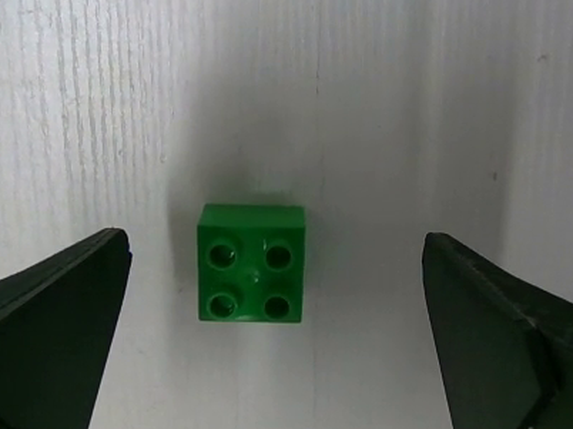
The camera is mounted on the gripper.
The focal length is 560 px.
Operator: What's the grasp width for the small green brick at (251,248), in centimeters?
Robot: 3.1 centimeters
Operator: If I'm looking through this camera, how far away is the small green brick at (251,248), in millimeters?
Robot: 163 millimeters
